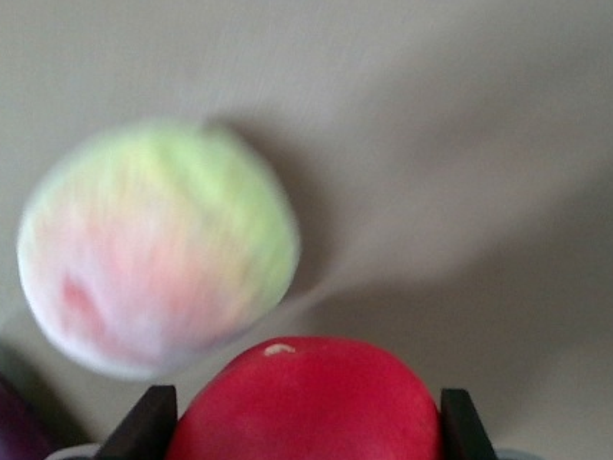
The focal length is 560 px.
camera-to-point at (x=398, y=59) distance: 17.7 centimetres
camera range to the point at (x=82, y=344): 14.7 centimetres
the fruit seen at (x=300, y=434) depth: 11.4 centimetres
